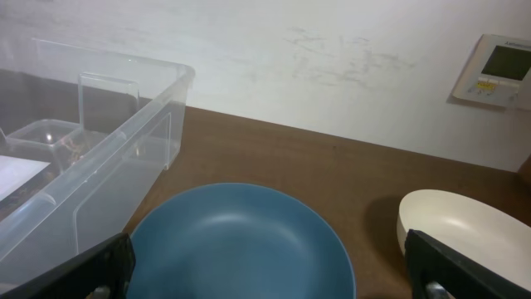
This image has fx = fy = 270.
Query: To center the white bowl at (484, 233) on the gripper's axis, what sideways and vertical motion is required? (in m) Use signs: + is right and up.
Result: +0.306, -0.190
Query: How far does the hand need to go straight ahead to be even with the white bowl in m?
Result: 0.219
